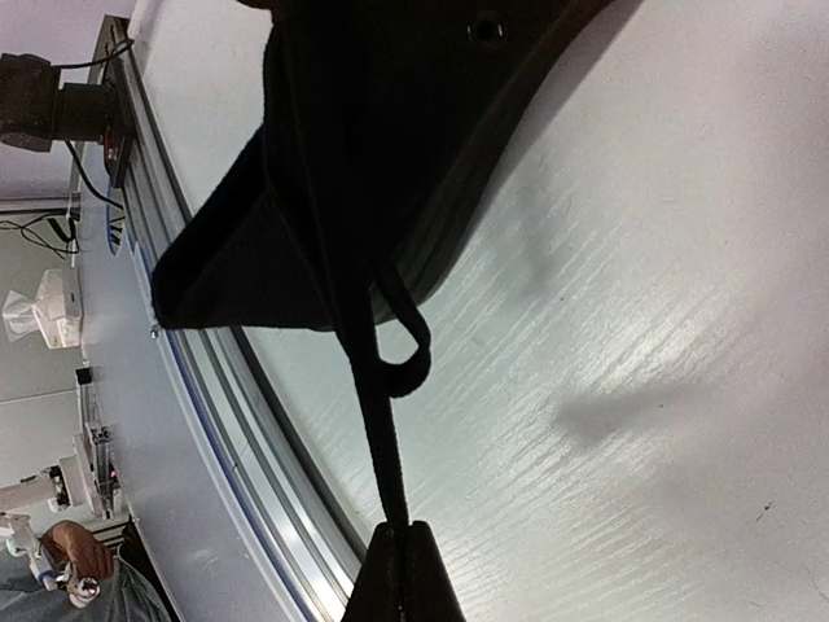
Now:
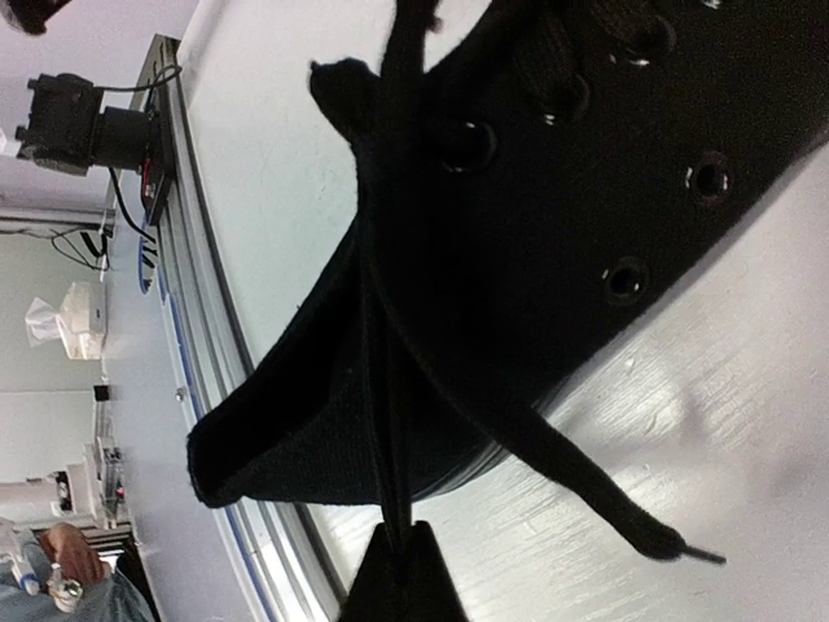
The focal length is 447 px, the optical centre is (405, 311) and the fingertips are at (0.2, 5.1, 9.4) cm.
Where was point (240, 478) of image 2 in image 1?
[197, 288]
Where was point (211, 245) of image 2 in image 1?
[174, 187]
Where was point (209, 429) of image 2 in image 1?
[168, 262]
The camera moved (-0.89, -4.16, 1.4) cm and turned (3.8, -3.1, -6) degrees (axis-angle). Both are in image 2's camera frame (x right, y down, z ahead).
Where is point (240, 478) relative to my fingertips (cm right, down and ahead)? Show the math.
In image 1: (197, 288)
Lens distortion: too large to triangulate
Depth by eye ≈ 9.0 cm
Right of the camera ≈ -3.6 cm
Down from the camera ≈ 3.7 cm
Offset = (right, down, depth) - fingertips = (-3.6, 3.7, 9.0) - (0.2, 5.1, 9.4) = (-3.8, -1.4, -0.4) cm
Between the fingers? maybe
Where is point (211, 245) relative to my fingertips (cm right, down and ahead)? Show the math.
In image 1: (174, 187)
Lens distortion: too large to triangulate
Depth by eye ≈ 29.3 cm
Right of the camera ≈ -13.6 cm
Down from the camera ≈ -4.7 cm
Offset = (right, down, depth) - fingertips = (-13.6, -4.7, 29.3) - (0.2, 5.1, 9.4) = (-13.8, -9.8, 19.9) cm
Between the fingers? no
